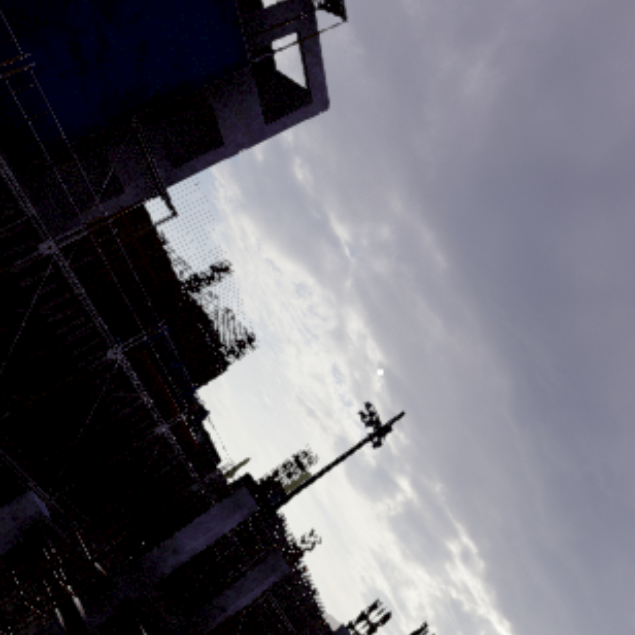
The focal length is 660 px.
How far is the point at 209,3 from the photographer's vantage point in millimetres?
19838

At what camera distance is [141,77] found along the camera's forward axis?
2003 cm

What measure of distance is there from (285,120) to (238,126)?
206 cm

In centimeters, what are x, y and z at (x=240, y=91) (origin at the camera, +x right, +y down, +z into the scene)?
(-267, -814, 2412)

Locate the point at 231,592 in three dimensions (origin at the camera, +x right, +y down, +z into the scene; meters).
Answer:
(-2.81, 9.33, 22.84)

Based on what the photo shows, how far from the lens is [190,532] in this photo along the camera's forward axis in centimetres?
1911

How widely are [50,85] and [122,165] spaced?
15.3ft

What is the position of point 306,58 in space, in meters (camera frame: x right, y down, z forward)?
(-0.33, -9.70, 24.83)

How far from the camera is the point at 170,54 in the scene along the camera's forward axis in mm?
20103

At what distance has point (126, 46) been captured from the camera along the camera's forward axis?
19282 mm

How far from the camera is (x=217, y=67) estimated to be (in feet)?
69.4

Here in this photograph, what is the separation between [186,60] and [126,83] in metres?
1.94

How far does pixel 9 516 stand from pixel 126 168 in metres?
12.8

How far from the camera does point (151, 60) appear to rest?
1992cm

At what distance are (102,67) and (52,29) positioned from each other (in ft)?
5.14

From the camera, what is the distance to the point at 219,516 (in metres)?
19.3

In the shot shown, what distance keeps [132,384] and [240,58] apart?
1105cm

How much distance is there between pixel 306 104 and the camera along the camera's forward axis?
26.2m
